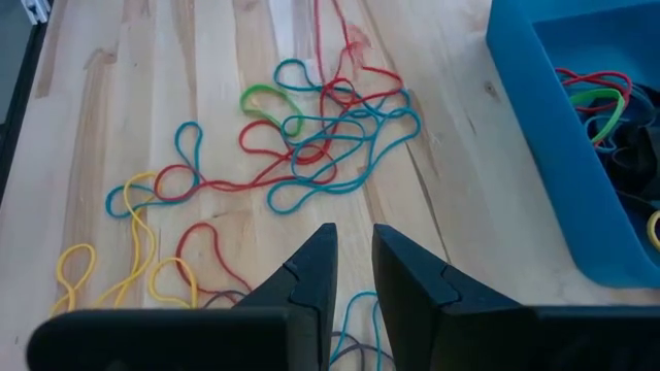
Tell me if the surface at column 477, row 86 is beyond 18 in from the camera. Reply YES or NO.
NO
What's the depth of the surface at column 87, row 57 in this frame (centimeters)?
37.3 cm
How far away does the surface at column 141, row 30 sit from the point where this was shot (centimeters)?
37.9 cm
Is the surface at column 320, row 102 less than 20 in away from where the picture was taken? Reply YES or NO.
YES
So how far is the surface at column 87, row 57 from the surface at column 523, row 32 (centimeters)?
43.1 cm
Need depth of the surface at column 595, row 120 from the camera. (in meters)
0.236 m
